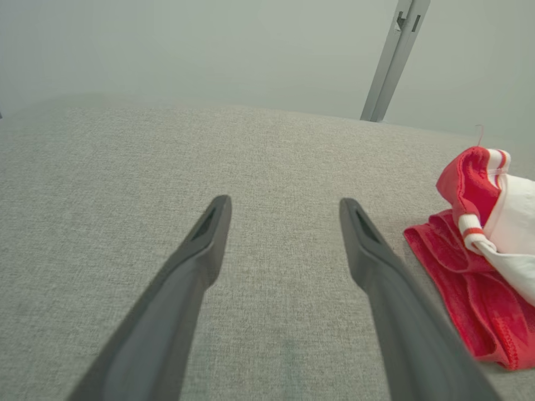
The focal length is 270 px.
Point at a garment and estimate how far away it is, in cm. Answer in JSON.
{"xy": [513, 336], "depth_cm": 15.6}
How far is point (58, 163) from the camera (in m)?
0.244
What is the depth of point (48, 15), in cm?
52.6
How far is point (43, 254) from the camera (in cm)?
17.5
